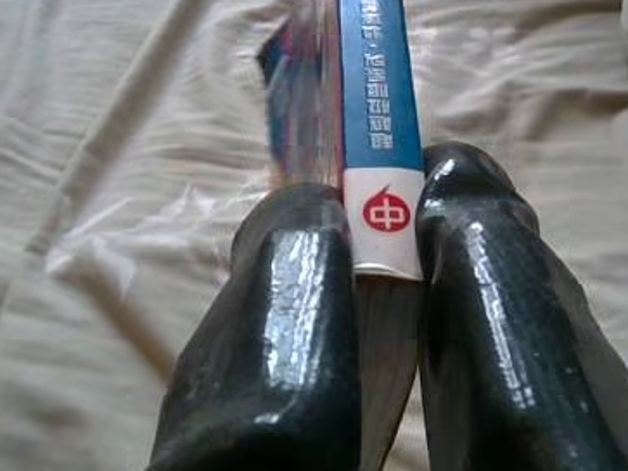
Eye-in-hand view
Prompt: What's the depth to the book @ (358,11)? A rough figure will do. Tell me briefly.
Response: 11 cm, roughly.

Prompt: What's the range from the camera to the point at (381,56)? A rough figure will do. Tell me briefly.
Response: Roughly 10 cm from the viewpoint.

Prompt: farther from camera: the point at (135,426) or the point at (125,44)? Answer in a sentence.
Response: The point at (125,44) sits farther back.

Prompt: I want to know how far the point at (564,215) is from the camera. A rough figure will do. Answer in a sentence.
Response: The point at (564,215) sits about 43 cm away.

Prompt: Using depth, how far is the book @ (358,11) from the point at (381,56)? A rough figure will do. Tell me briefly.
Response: Roughly 1 cm.

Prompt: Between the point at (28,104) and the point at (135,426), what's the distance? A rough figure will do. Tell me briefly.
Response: About 31 cm apart.

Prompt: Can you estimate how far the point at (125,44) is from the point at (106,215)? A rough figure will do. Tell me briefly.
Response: Around 21 cm, point to point.

